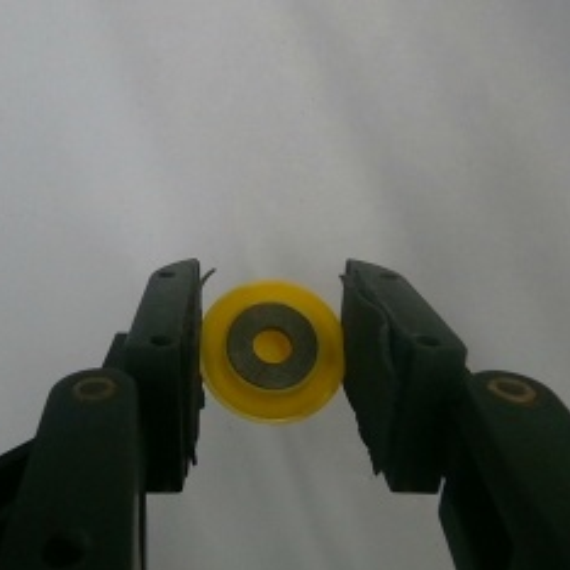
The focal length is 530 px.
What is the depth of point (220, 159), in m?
0.160
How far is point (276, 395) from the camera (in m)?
0.090
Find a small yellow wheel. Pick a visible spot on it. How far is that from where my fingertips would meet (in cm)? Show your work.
Where the fingertips would meet: at (272, 322), depth ≈ 11.2 cm
Small yellow wheel: at (271, 332), depth ≈ 8.9 cm
Forward = object depth - fingertip depth = 8.9 - 11.2 = -2.3 cm
Right of the fingertips ≈ -0.2 cm
Down from the fingertips ≈ 0.0 cm
Total distance = √(forward² + right² + down²) = √((-2.3)² + (-0.2)² + 0.0²) = 2.3 cm
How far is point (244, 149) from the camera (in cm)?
15.9
